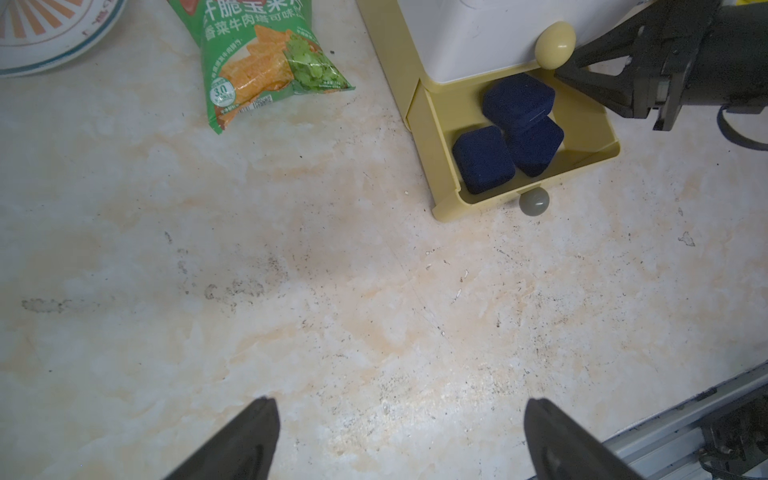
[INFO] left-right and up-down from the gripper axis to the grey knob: Right: 14.4 cm; up: 1.1 cm
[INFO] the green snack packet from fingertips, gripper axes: Left: 10.2 cm; up: 12.1 cm; forward: 19.6 cm
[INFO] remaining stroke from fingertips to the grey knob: 20.2 cm
